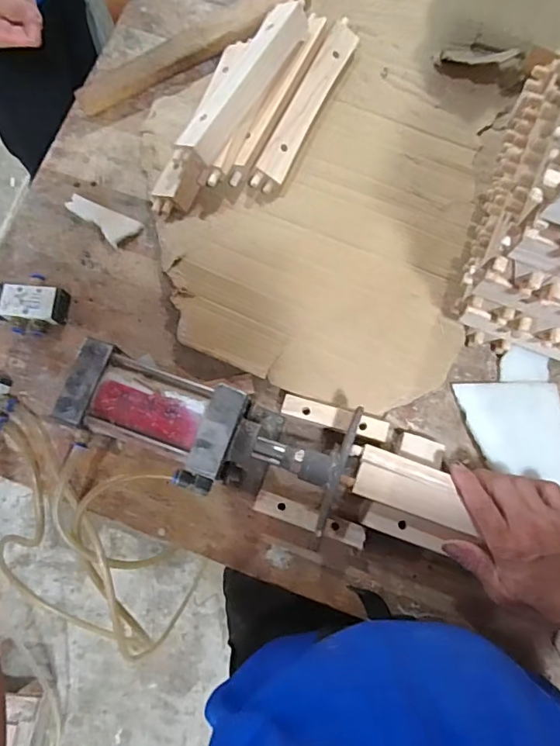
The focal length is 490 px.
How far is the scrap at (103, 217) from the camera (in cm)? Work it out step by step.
Endpoints: (74, 193), (130, 238)
True size: about 9.4 cm
Apparent size = sqrt((130 - 74)^2 + (238 - 193)^2) = 72 px
Distance = focal length * true size / apparent size = 490 * 9.4 / 72 = 64.0 cm
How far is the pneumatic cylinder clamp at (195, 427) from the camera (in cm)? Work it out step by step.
Endpoints: (65, 376), (324, 486)
True size: about 30.4 cm
Apparent size = sqrt((324 - 65)^2 + (486 - 376)^2) = 281 px
Distance = focal length * true size / apparent size = 490 * 30.4 / 281 = 53.0 cm
